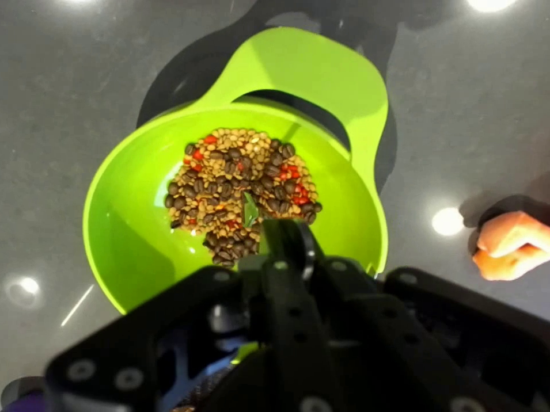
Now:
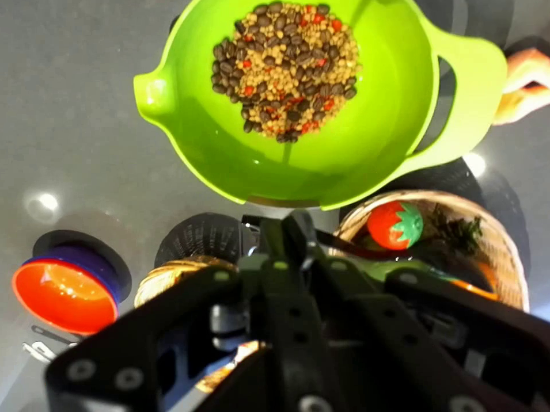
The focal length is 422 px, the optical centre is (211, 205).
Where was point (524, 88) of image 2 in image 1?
[518, 250]
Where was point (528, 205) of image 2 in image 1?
hidden
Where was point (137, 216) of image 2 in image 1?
hidden
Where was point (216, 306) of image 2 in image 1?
on the gripper
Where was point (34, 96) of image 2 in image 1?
[3, 248]
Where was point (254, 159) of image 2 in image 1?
hidden
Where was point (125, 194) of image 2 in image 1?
hidden
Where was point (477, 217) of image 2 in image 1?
hidden
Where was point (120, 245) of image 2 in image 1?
hidden
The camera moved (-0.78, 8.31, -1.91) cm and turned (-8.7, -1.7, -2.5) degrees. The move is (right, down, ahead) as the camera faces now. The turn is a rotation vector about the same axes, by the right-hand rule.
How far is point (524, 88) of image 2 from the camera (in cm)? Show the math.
Same point in image 1: (518, 250)
Lens distortion: small
Without the rotation = (518, 250) rotated by (8.7, 1.7, 2.5) degrees = (534, 200)
Shift in y = 200 - 88 = 112 px
Pixels from centre = 200 - 205 = -5 px
Depth = (focal length * move down - pixels from centre * move ahead) / shift = (422 * 8.31 - (-5) * (-1.91)) / 112 = (3506.82 - 9.55) / 112 = 3497.27 / 112 = 31.2 cm
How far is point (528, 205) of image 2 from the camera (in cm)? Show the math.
Same point in image 1: hidden, so can't triangulate
Estimated depth ~ 39.0 cm
